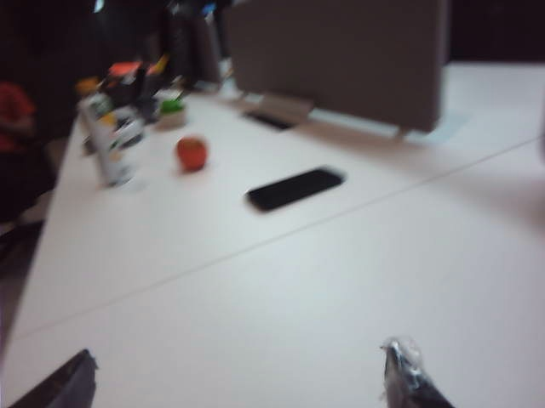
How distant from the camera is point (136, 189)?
0.833 meters

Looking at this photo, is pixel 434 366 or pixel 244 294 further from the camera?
pixel 244 294

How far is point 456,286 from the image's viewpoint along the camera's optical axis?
0.388 metres

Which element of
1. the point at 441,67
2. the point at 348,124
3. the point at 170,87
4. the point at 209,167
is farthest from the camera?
the point at 170,87

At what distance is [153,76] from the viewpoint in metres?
2.023

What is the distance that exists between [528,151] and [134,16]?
5030 mm

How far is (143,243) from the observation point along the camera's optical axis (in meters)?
0.592

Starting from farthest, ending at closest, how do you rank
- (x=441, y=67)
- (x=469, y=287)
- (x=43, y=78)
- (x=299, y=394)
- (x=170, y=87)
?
(x=43, y=78) → (x=170, y=87) → (x=441, y=67) → (x=469, y=287) → (x=299, y=394)

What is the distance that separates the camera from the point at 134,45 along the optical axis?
15.633ft

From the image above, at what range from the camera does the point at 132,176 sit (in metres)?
0.925

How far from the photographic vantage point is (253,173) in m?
0.795

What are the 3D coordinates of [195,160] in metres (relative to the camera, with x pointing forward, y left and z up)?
(0.859, 0.182, 0.095)

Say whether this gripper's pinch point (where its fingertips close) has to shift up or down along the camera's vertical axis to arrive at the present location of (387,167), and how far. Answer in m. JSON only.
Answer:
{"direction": "up", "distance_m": 0.100}

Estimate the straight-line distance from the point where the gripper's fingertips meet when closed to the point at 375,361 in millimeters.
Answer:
264

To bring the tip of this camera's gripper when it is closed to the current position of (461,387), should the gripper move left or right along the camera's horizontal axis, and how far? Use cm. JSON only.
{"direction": "right", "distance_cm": 14.6}

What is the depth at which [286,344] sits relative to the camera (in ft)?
1.172

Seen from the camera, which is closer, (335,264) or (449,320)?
(449,320)

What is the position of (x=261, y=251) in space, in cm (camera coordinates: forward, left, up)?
(51.2, 2.2, -6.4)

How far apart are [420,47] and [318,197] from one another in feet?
1.049

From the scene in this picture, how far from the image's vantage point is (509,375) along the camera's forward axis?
29.2 cm

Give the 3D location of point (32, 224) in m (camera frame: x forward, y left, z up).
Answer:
(2.584, 1.624, -0.147)

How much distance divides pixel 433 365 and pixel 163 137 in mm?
1129

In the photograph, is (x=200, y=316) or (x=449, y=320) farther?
(x=200, y=316)

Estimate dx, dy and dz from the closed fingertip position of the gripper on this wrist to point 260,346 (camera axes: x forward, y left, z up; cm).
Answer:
(26.5, 0.7, -9.6)

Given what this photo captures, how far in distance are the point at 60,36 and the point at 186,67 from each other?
333.9cm

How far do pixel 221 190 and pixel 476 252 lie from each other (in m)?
0.457

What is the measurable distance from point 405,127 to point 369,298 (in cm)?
48.2
